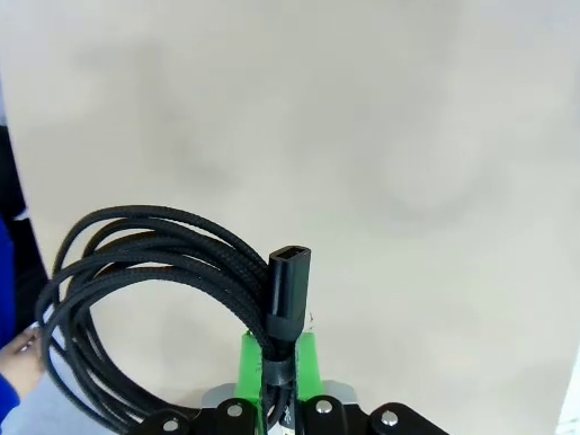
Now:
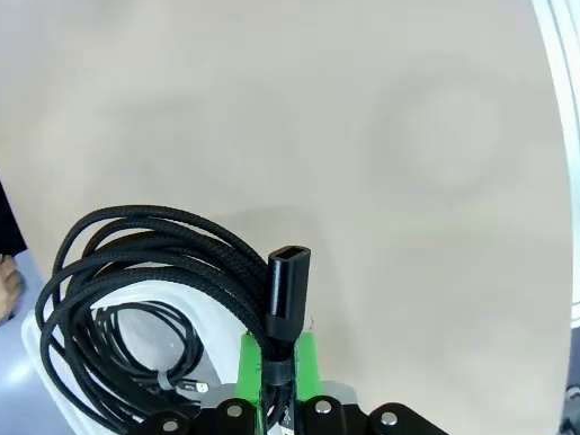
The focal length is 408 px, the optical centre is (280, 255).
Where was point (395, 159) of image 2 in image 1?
[452, 361]
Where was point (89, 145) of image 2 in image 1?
[173, 300]
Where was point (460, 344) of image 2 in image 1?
out of view
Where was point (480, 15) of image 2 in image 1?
[556, 256]
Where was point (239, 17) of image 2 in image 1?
[355, 225]
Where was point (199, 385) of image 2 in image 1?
out of view
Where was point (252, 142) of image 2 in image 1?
[340, 335]
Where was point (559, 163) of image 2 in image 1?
[571, 366]
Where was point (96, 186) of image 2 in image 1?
[175, 335]
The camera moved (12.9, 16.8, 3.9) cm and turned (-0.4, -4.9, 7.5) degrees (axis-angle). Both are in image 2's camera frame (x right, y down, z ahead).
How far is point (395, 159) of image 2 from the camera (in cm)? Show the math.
Match in image 1: (452, 361)
Lens distortion: too large to triangulate
Depth by eye ≈ 34.3 cm
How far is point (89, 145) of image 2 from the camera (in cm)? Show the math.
Match in image 1: (173, 300)
Lens distortion: too large to triangulate
Depth by eye ≈ 38.0 cm
